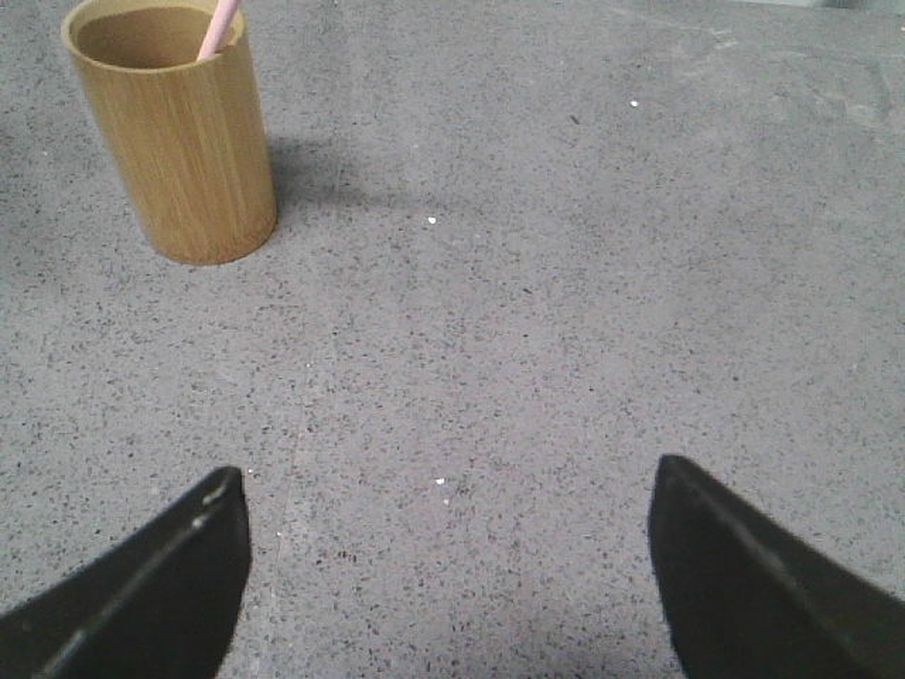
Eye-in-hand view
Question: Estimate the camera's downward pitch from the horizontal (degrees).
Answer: 54 degrees

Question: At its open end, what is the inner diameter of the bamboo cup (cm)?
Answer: 7.0 cm

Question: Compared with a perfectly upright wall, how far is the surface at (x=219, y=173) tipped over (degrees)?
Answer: 4 degrees

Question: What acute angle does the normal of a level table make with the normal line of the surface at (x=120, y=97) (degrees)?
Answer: 89 degrees

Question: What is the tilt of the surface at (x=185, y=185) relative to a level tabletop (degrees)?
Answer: 86 degrees

